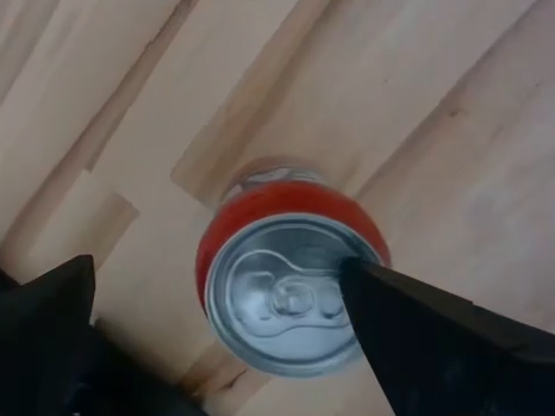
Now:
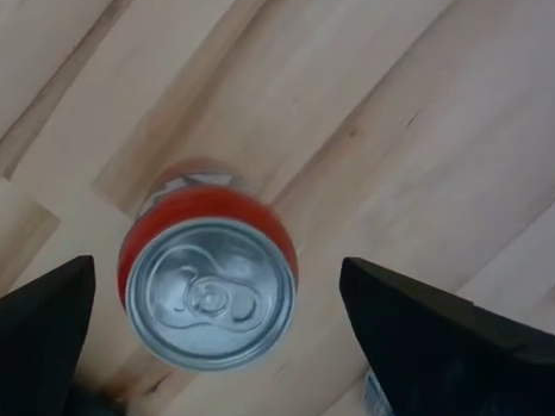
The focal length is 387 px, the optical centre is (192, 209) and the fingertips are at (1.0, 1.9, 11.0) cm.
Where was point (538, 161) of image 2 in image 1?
out of view
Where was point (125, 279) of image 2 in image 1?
[205, 275]
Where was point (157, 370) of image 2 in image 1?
[233, 366]
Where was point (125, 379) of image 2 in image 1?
[201, 374]
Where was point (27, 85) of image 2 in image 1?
[107, 80]
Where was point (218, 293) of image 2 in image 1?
[302, 293]
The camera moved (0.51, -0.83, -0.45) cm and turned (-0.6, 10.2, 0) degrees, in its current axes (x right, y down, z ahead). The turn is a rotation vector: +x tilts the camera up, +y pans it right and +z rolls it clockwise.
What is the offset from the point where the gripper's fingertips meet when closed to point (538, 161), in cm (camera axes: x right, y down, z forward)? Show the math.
In image 1: out of view, so can't triangulate
Depth by eye: about 23.7 cm
Right of the camera: about 21.6 cm
Down from the camera: about -3.0 cm
From the fingertips = (right, down, depth) - fingertips = (21.6, -3.0, 23.7) - (1.0, 1.9, 11.0) = (20.6, -4.9, 12.7) cm
Between the fingers? no
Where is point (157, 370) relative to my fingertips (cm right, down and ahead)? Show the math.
In image 1: (233, 366)
Lens distortion: small
Without the rotation = (233, 366) rotated by (0.6, -10.2, 0) degrees = (164, 361)
Shift in y = 361 - 370 = -9 px, too small to triangulate
Depth by eye: about 26.8 cm
Right of the camera = (x - centre x) * depth / focal length = (157 - 192) * 26.8 / 387 = -2.4 cm
Down from the camera = (y - centre y) * depth / focal length = (370 - 209) * 26.8 / 387 = 11.1 cm
From the fingertips = (right, down, depth) - fingertips = (-2.4, 11.1, 26.8) - (1.0, 1.9, 11.0) = (-3.4, 9.2, 15.8) cm
Between the fingers? no
